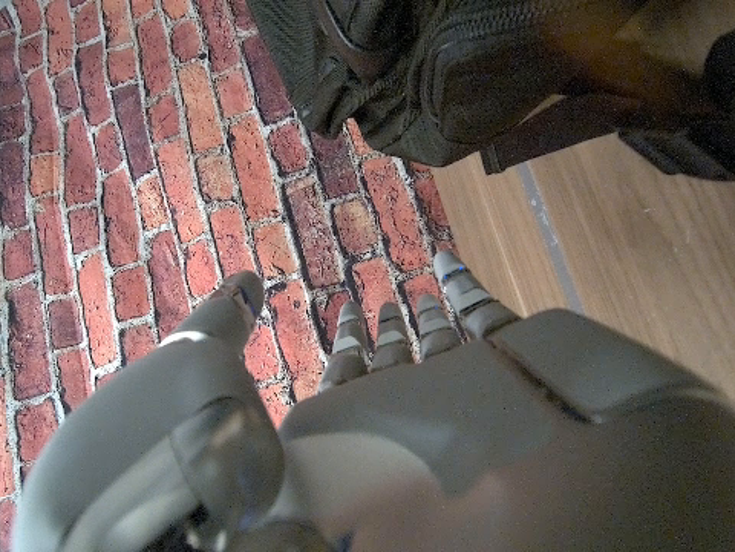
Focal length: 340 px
Judging by eye, the spot at pixel (375, 247) is 54.8 centimeters from the camera.
Measured from the camera, the spot at pixel (137, 187) sits behind the backpack at (467, 77) by 47.4 centimeters.
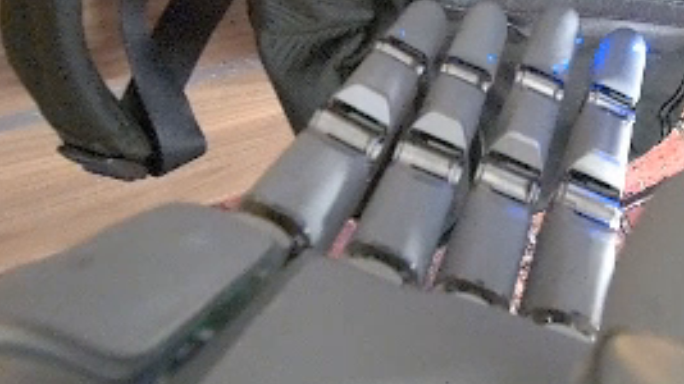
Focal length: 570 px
Judging by eye, the spot at pixel (657, 70) is 38.4 centimeters from the camera.
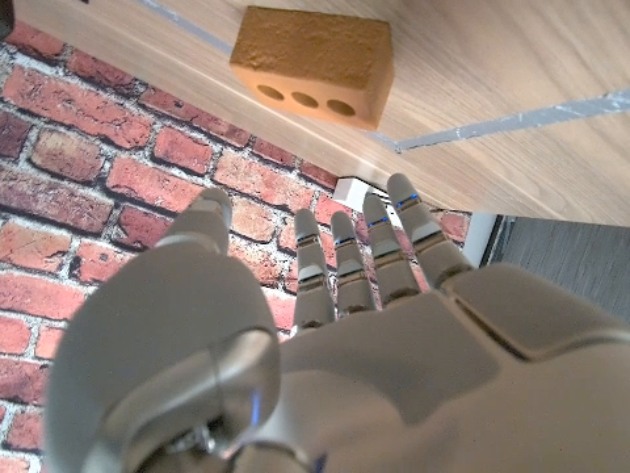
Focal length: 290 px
Judging by eye, the orange block at (311, 65) is 17.5 centimeters from the camera.
